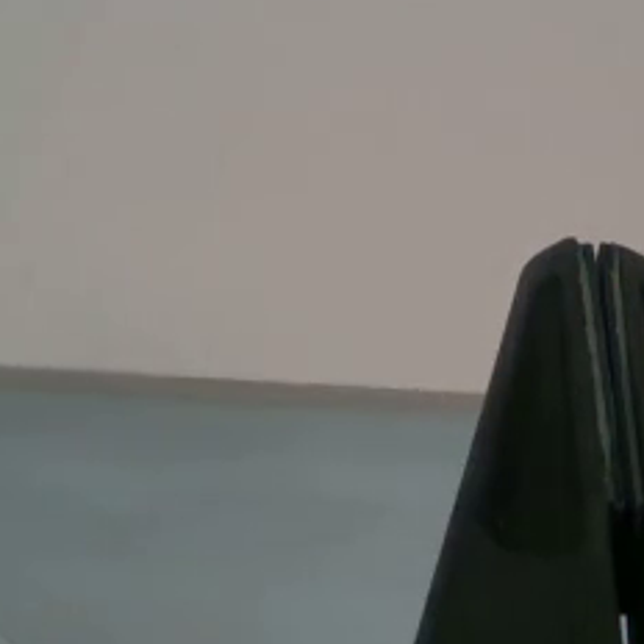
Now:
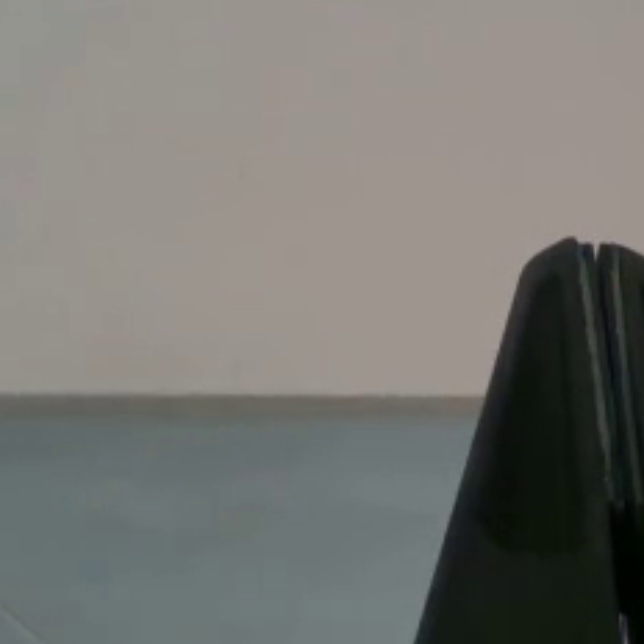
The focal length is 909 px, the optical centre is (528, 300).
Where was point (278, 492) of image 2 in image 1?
[246, 479]
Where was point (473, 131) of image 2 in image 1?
[466, 124]
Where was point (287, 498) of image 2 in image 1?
[254, 485]
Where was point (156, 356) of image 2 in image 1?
[132, 334]
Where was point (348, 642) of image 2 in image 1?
[302, 633]
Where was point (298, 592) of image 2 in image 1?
[256, 581]
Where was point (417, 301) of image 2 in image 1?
[403, 293]
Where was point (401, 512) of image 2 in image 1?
[370, 505]
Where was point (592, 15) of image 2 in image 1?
[590, 15]
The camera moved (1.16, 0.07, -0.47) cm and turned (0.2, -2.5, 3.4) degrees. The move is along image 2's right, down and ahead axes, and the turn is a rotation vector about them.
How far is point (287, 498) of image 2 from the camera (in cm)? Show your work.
Same point in image 1: (254, 485)
Lens distortion: small
With the camera's turn undone = (254, 485) rotated by (-0.2, 2.5, -3.4) degrees = (308, 501)
Disparity in x = 308 − 287 = 21 px
Pixels from centre = 308 − 528 = -220 px
Depth = (focal length × move right − pixels from centre × move ahead) ÷ disparity = (909 × 1.16 − (-220) × (-0.47)) ÷ 21 = (1054.44 − 103.4) ÷ 21 = 951.04 ÷ 21 = 45.3 cm
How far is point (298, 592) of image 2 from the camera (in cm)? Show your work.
Same point in image 1: (256, 581)
Lens distortion: small
With the camera's turn undone = (256, 581) rotated by (-0.2, 2.5, -3.4) degrees = (315, 596)
Disparity in x = 315 − 298 = 17 px
Pixels from centre = 315 − 528 = -213 px
Depth = (focal length × move right − pixels from centre × move ahead) ÷ disparity = (909 × 1.16 − (-213) × (-0.47)) ÷ 17 = (1054.44 − 100.11) ÷ 17 = 954.33 ÷ 17 = 56.1 cm
